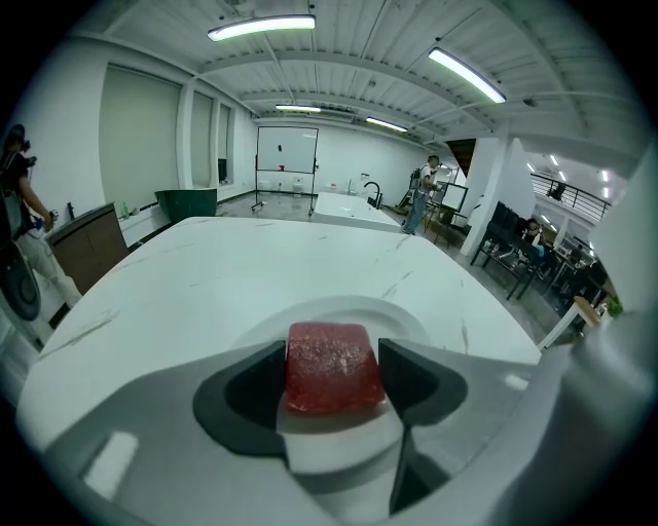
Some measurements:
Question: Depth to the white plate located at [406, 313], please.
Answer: 15.2 cm

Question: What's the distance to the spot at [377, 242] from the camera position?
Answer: 34.2 cm

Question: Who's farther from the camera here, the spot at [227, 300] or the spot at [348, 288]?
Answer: The spot at [348, 288]

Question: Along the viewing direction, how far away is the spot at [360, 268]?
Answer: 24.4 cm

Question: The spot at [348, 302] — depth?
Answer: 16.2 cm

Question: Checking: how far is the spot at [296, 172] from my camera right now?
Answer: 292.0 cm

